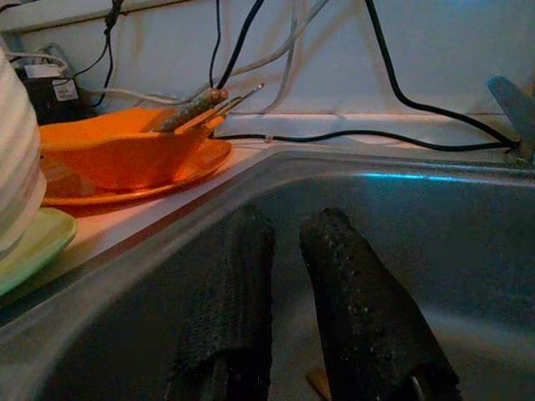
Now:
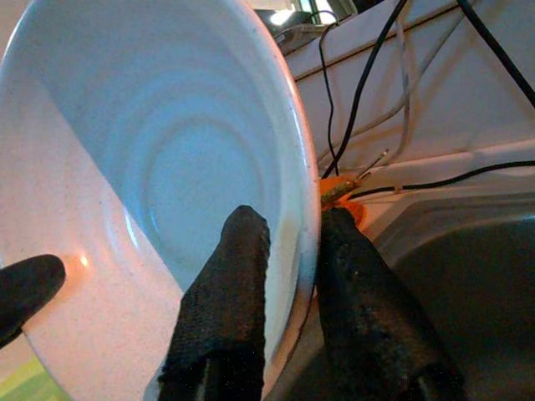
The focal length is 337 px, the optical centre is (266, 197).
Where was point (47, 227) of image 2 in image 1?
out of view
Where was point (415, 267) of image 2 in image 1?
[268, 205]
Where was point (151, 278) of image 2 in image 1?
out of view
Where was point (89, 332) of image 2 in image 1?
out of view
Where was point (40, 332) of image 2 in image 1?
out of view
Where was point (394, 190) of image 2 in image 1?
[265, 138]
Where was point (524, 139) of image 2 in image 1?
[378, 111]
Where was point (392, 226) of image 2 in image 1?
[255, 168]
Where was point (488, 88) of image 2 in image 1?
[361, 56]
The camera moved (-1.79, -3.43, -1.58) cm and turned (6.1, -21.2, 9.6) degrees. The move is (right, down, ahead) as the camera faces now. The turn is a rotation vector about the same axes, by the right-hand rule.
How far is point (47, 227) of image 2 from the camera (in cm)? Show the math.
Same point in image 1: out of view, so can't triangulate
Depth by eye ≈ 17.3 cm
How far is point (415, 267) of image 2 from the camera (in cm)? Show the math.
Same point in image 1: (268, 205)
Lens distortion: small
Corrected for the turn = (268, 205) rotated by (-6.1, 21.2, -9.6) degrees = (404, 232)
Disparity in y = 232 − 267 = -35 px
Pixels from centre = 232 − 197 = 35 px
Depth = (focal length × move down − pixels from centre × move ahead) / disparity = (337 × (-3.43) − 35 × (-1.58)) / (-35) = (-1155.91 − (-55.3)) / (-35) = -1100.61 / (-35) = 31.4 cm
